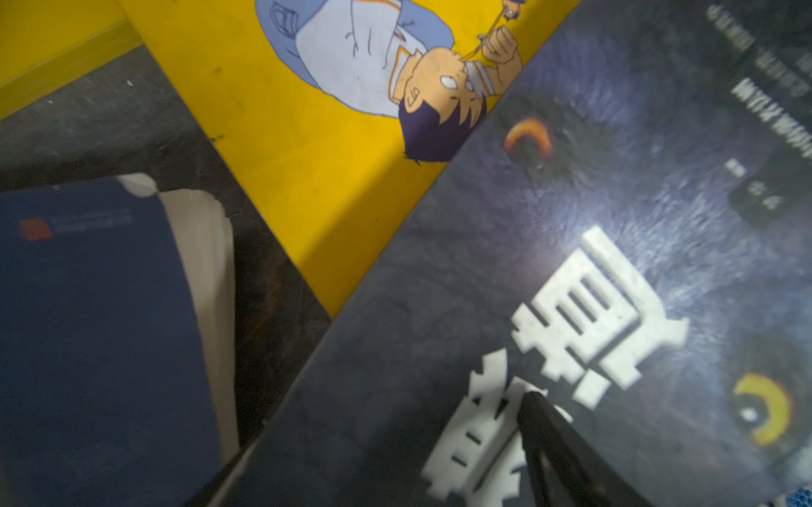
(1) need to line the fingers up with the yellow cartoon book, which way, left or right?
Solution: left
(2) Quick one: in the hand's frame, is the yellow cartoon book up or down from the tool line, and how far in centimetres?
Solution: up by 8.8
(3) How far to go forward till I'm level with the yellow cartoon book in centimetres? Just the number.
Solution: 3.8
